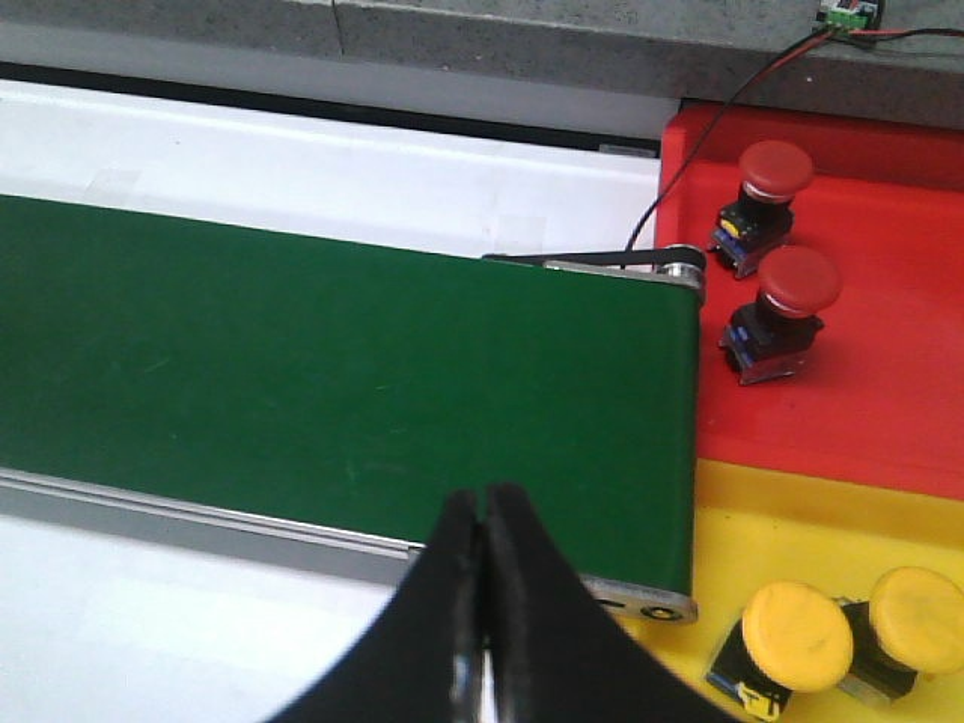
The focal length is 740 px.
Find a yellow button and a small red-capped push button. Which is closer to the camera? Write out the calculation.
Yellow button: pixel (799, 639), depth ≈ 26.4 cm
Small red-capped push button: pixel (799, 277), depth ≈ 35.4 cm
Depths: 26.4 < 35.4
Closer to the camera: yellow button
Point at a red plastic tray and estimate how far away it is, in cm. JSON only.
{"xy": [871, 414], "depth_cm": 39.7}
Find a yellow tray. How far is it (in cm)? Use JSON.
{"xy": [768, 526], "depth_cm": 36.5}
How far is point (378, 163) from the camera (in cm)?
51.0
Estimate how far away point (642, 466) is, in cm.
31.2
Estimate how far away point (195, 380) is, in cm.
33.9
